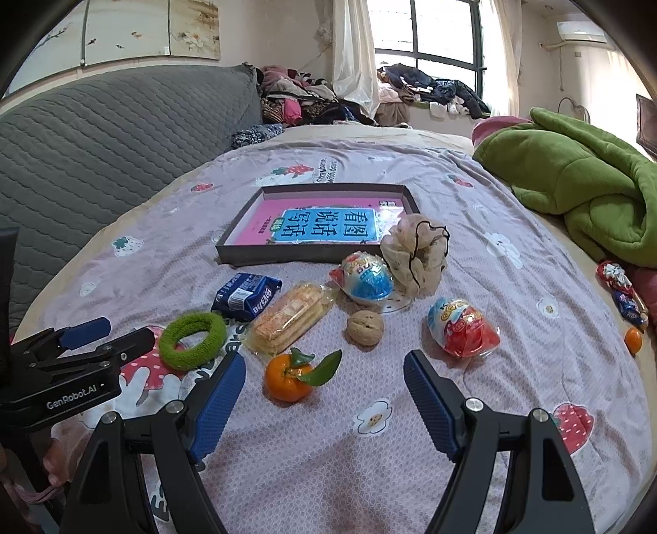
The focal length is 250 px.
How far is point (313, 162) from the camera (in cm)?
68.2
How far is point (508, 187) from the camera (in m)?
0.566
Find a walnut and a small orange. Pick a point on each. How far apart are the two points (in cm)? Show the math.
Walnut: at (364, 325), depth: about 22.1 cm
Small orange: at (281, 384), depth: about 17.3 cm
Offset in the image plane: about 7.6 cm
Depth offset = 22.1 - 17.3 = 4.8 cm
Straight-line distance = sqrt(offset in the image plane^2 + depth offset^2) = sqrt(7.6^2 + 4.8^2) = 9.0 cm
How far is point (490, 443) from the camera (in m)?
0.051
